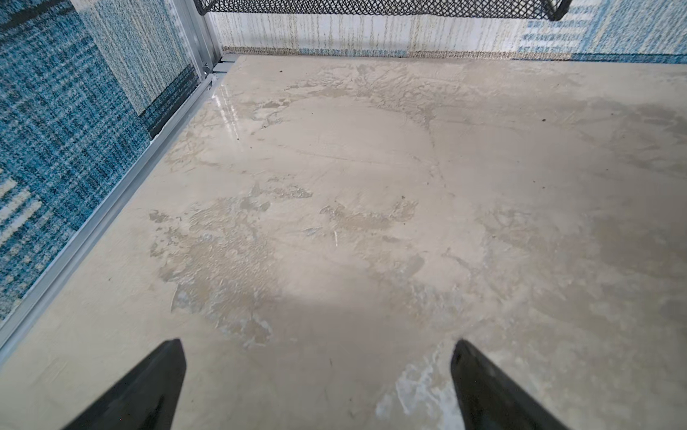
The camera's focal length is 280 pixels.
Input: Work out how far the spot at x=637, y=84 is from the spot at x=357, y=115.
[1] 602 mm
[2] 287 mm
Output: 2
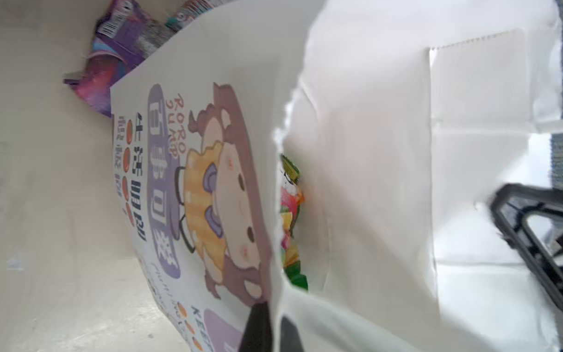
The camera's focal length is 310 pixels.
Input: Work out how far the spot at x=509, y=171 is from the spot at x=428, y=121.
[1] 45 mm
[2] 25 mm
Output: 1
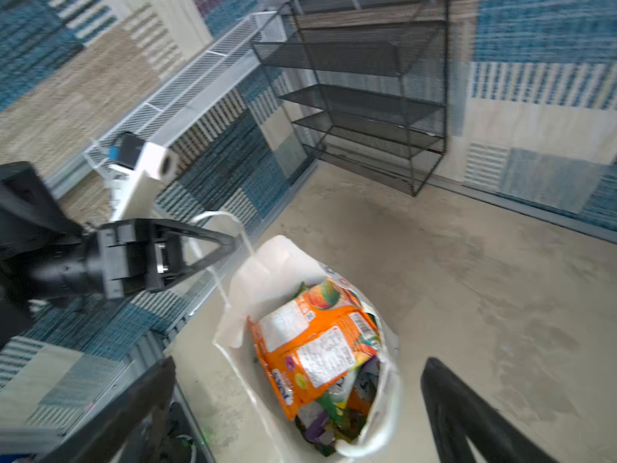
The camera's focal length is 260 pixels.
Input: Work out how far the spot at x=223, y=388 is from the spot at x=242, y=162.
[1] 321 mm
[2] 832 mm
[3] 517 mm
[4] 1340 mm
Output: 3
